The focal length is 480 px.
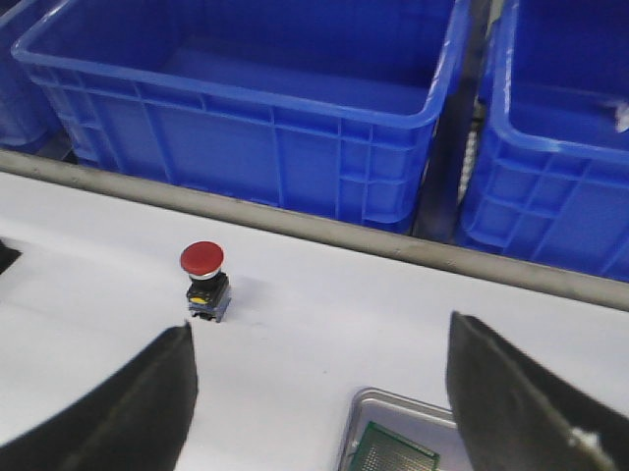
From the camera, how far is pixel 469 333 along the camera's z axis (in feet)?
0.332

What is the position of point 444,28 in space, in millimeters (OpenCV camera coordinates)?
(177, -259, 646)

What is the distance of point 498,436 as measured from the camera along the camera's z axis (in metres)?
0.089

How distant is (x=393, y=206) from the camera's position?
0.496 m

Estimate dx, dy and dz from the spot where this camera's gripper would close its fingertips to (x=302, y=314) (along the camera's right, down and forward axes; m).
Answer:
(-0.012, 0.057, 0.358)

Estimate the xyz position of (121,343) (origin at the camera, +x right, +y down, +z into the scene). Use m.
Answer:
(-0.176, 0.111, 0.451)

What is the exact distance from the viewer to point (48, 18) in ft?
1.709

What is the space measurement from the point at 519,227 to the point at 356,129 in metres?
0.182

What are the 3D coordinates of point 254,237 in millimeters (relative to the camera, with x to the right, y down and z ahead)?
(-65, 16, 550)

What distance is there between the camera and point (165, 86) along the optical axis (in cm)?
45.2

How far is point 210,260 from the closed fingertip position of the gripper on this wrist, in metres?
0.323

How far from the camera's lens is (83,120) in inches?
20.96

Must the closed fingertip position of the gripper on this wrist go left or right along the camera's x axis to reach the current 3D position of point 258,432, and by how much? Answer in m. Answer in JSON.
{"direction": "left", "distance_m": 0.045}

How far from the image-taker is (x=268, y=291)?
0.494 meters

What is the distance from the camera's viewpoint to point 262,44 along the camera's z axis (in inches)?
29.20

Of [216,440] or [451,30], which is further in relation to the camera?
[451,30]

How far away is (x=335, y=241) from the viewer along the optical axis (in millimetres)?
542

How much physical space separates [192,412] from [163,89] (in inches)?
15.85

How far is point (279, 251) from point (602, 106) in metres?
0.472

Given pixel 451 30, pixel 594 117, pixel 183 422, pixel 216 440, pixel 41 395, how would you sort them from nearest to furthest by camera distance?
1. pixel 183 422
2. pixel 216 440
3. pixel 41 395
4. pixel 451 30
5. pixel 594 117

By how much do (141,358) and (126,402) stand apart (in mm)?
16

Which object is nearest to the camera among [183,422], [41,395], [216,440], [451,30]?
[183,422]

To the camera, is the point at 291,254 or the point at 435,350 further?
the point at 291,254

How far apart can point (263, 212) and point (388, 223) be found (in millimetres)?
140

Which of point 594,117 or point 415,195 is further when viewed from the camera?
point 594,117

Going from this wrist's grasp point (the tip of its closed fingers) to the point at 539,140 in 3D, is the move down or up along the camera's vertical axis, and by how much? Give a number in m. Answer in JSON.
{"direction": "up", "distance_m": 0.097}

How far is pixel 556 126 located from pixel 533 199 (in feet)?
0.818
